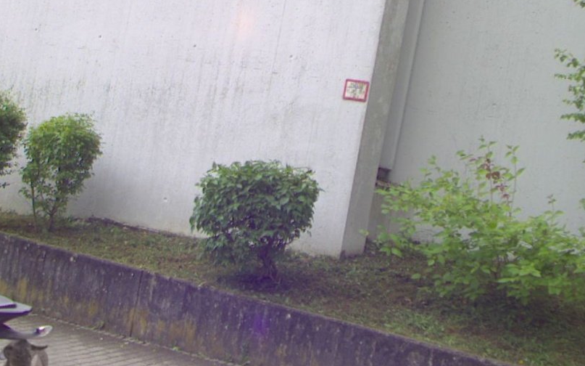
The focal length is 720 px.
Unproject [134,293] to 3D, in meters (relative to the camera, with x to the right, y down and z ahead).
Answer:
(-1.49, 1.00, 6.62)

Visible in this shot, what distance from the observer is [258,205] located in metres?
6.25

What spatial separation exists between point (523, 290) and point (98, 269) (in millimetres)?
3798

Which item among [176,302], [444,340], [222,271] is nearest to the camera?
[444,340]

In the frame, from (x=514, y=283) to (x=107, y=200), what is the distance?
464 cm

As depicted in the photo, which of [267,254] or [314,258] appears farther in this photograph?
[314,258]

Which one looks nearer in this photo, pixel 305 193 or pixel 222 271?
pixel 305 193

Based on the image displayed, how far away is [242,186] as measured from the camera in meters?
6.29

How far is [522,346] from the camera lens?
234 inches

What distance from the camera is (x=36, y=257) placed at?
23.0 feet

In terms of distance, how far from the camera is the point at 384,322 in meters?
6.13

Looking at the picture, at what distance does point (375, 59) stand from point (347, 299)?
8.16ft

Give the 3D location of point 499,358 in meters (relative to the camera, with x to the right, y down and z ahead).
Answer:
(1.59, 1.31, 5.71)

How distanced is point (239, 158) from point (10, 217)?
3.13m

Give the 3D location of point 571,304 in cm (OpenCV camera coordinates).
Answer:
(257, 108, 690)

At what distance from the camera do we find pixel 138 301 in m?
6.57

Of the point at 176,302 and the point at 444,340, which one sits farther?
the point at 176,302

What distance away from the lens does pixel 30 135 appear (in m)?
8.94

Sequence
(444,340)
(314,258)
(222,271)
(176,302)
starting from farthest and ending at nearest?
1. (314,258)
2. (222,271)
3. (176,302)
4. (444,340)

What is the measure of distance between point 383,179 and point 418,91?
110cm

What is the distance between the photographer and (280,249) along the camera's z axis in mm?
6643

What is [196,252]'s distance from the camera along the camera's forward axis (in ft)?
24.8

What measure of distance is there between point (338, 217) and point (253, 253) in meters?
1.34
